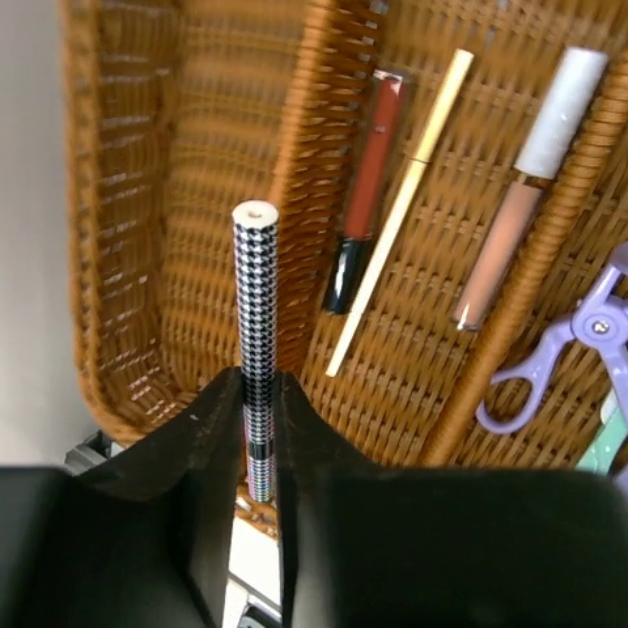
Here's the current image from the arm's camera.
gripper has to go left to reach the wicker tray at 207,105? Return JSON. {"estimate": true}
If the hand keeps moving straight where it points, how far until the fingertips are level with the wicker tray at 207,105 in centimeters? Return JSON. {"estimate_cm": 14.8}
